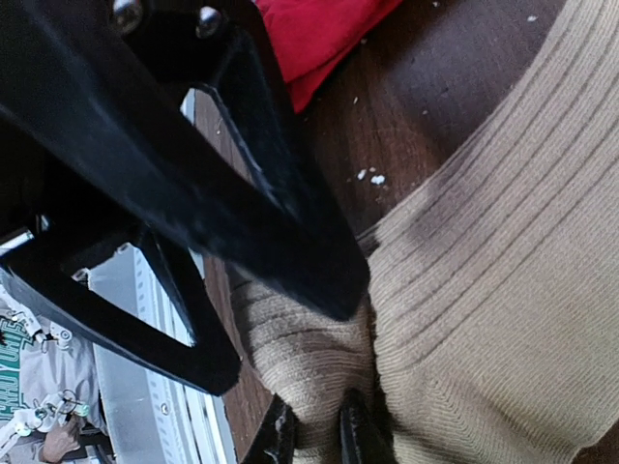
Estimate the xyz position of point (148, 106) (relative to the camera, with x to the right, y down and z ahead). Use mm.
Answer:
(-21, -16, 37)

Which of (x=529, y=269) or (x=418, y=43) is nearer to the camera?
(x=529, y=269)

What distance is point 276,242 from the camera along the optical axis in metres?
0.048

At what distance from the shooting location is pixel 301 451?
2.98 inches

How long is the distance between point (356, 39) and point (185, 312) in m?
0.107

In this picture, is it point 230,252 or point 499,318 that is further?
point 499,318

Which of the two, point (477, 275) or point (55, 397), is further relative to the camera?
point (55, 397)

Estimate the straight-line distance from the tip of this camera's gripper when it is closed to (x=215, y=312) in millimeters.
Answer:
44

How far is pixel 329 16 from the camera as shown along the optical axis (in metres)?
0.104

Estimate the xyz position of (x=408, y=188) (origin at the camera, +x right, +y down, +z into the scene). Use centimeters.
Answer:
(2.8, -1.2, 9.5)

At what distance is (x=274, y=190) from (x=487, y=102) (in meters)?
0.063

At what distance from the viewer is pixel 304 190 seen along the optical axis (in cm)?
6.1

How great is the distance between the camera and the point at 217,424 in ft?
0.552

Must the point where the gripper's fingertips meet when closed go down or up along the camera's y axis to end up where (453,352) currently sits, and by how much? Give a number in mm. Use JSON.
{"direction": "up", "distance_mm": 25}

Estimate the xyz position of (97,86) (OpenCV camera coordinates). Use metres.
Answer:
(-0.026, -0.017, 0.031)

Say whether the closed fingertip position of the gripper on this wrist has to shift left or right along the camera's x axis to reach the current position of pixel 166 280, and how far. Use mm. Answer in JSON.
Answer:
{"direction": "left", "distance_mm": 49}

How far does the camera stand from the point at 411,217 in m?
0.088

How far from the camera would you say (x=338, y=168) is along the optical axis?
0.115 m

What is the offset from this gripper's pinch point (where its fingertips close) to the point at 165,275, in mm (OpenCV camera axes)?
(-49, -40, 6)

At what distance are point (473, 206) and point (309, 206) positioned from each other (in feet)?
0.143

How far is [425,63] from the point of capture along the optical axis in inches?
3.60

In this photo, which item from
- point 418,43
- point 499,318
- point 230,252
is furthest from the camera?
point 418,43

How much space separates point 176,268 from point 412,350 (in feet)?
0.244

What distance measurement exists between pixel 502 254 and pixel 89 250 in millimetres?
111

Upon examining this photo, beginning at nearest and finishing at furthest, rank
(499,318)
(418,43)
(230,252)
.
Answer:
(230,252), (499,318), (418,43)

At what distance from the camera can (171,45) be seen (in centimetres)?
5.3

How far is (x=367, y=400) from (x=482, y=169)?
0.070 m
